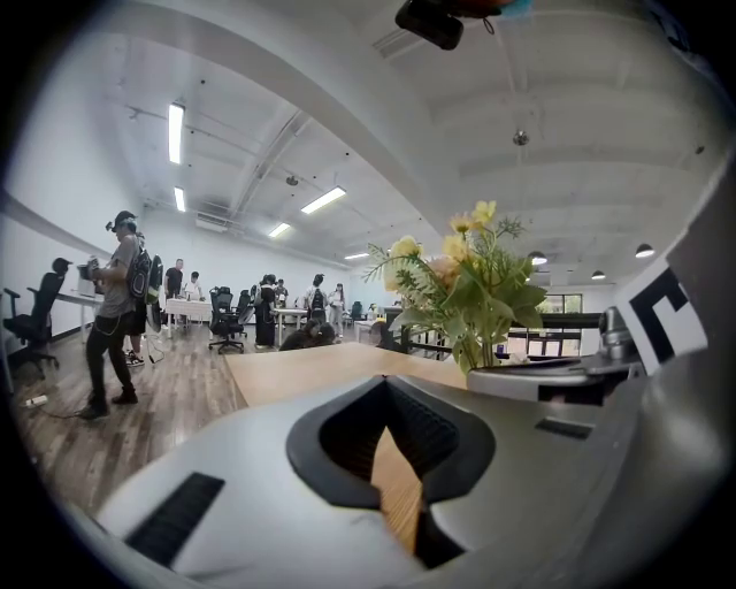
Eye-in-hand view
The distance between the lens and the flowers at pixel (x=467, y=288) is 0.16 m.
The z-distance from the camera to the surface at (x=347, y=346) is 1.06 m.
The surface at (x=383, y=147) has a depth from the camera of 0.98 m.
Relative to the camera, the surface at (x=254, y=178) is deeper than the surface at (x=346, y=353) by 1.67 m.
